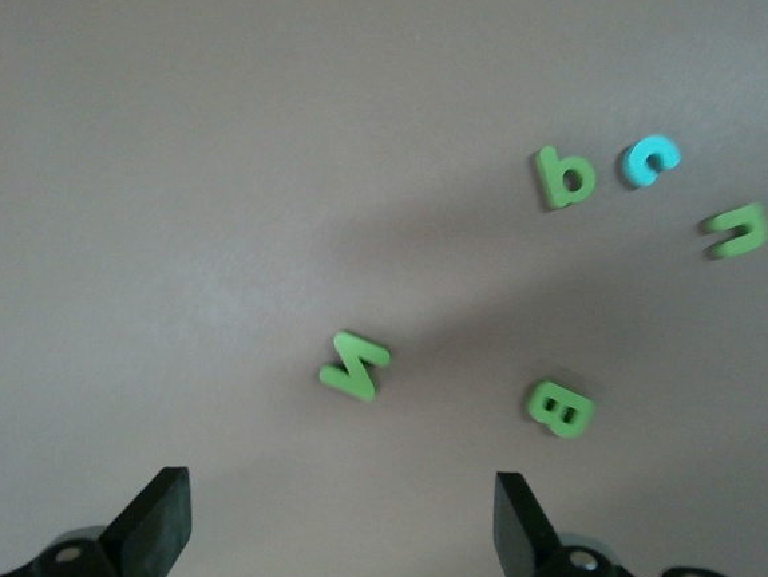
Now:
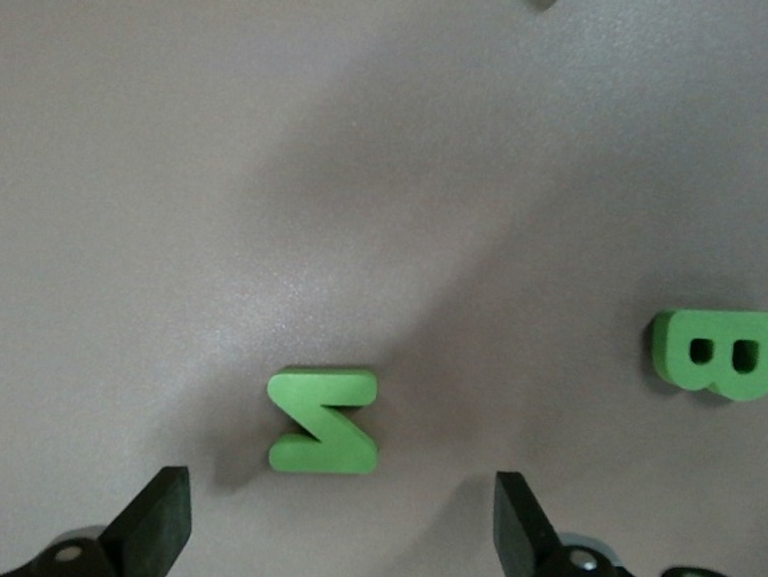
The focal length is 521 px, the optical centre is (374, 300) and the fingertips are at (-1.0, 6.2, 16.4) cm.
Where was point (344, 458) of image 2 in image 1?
[357, 389]
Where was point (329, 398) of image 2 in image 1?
[364, 354]
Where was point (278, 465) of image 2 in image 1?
[323, 378]
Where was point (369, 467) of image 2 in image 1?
[369, 399]
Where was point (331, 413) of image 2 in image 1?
[360, 363]
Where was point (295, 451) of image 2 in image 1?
[333, 375]
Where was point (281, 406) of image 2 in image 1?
[337, 348]
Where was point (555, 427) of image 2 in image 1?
[466, 415]
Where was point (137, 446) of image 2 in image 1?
[243, 354]
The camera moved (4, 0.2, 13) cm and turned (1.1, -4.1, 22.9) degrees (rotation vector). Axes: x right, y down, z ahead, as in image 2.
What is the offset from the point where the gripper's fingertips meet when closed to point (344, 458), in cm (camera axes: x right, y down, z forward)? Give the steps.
Same point in image 1: (357, 389)
Lens distortion: small
Without the rotation = (357, 389) rotated by (-1.1, 4.1, -22.9) degrees = (432, 392)
Parallax in x = 432 - 344 = 88 px
Pixels from centre = 432 - 374 = 58 px
Depth = (focal length * move right - pixels from centre * move ahead) / parallax = (521 * 4 - 58 * 13) / 88 = (2084 - 754) / 88 = 1330 / 88 = 15.1 cm
Right of the camera = (x - centre x) * depth / focal length = (344 - 374) * 15.1 / 521 = -0.9 cm
Down from the camera = (y - centre y) * depth / focal length = (458 - 300) * 15.1 / 521 = 4.6 cm
From the fingertips = (right, down, depth) - fingertips = (-0.9, 4.6, 15.1) - (-1.0, 6.2, 16.4) = (0.1, -1.6, -1.3) cm
Between the fingers? maybe
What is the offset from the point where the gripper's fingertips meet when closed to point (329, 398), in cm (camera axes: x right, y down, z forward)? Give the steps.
Same point in image 1: (364, 354)
Lens distortion: small
Without the rotation = (364, 354) rotated by (-1.1, 4.1, -22.9) degrees = (424, 356)
Parallax in x = 424 - 329 = 95 px
Pixels from centre = 424 - 374 = 50 px
Depth = (focal length * move right - pixels from centre * move ahead) / parallax = (521 * 4 - 50 * 13) / 95 = (2084 - 650) / 95 = 1434 / 95 = 15.1 cm
Right of the camera = (x - centre x) * depth / focal length = (329 - 374) * 15.1 / 521 = -1.3 cm
Down from the camera = (y - centre y) * depth / focal length = (398 - 300) * 15.1 / 521 = 2.8 cm
From the fingertips = (right, down, depth) - fingertips = (-1.3, 2.8, 15.1) - (-1.0, 6.2, 16.4) = (-0.3, -3.4, -1.3) cm
Between the fingers? no
